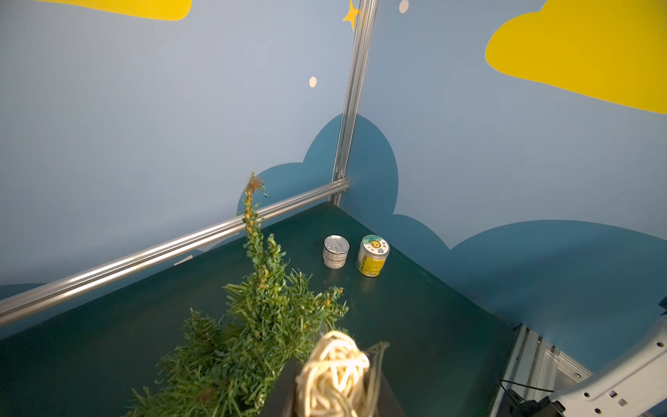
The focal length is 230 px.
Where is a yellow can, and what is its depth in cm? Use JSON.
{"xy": [373, 248], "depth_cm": 64.6}
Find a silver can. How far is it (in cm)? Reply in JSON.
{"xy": [337, 245], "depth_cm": 66.6}
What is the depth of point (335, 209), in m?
0.872
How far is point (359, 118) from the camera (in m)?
0.772
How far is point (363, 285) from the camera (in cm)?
64.4
